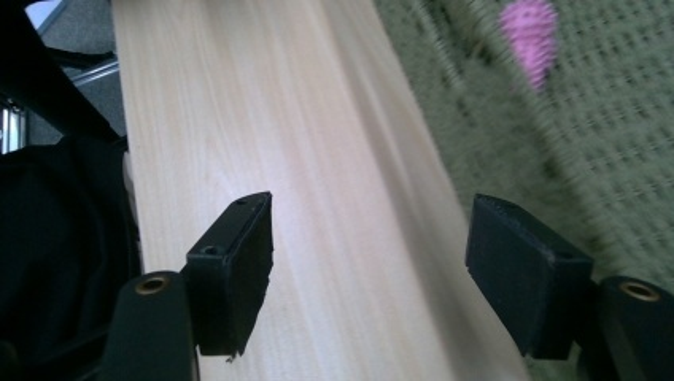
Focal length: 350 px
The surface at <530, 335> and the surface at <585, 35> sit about 26.7 cm from each other.
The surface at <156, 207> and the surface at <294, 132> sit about 12.3 cm from each other.
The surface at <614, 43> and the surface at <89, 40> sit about 167.3 cm from each other.
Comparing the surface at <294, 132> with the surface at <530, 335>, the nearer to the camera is the surface at <530, 335>.
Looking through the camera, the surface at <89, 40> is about 134.3 cm away.
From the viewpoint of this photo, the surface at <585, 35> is 24.9 cm away.
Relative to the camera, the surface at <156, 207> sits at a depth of 26.9 cm.
